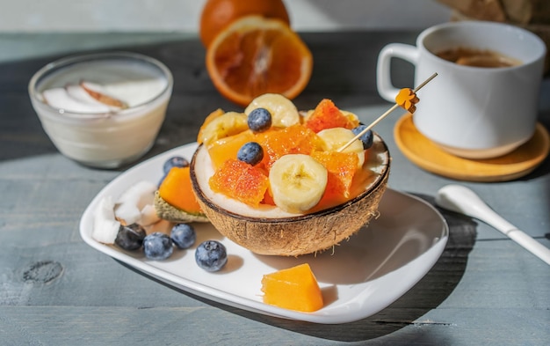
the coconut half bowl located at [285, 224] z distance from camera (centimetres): 57
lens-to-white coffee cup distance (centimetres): 69
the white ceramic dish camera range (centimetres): 60
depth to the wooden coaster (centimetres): 71
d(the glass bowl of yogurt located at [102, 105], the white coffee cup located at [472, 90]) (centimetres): 27
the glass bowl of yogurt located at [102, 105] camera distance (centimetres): 73
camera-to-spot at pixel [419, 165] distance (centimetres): 72
